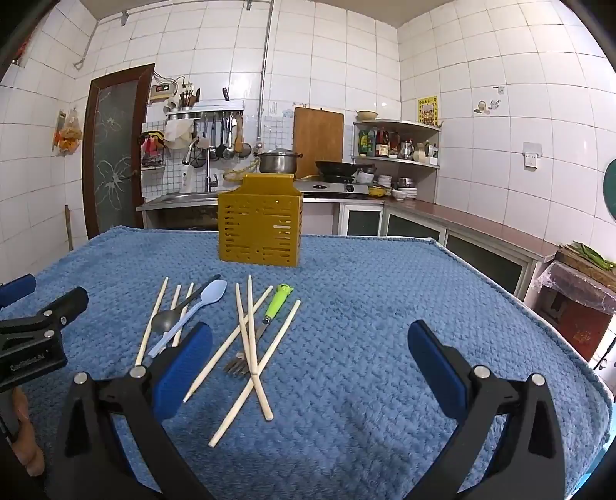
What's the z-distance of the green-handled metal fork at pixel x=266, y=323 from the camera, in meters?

approximately 0.268 m

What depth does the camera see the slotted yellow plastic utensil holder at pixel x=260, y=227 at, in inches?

approximately 16.1 in

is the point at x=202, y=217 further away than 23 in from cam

yes

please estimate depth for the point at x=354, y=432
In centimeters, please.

approximately 14.1 cm

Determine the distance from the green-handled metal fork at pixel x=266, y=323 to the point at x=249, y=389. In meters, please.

approximately 0.099 m

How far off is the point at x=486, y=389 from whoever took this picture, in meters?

approximately 0.050 m

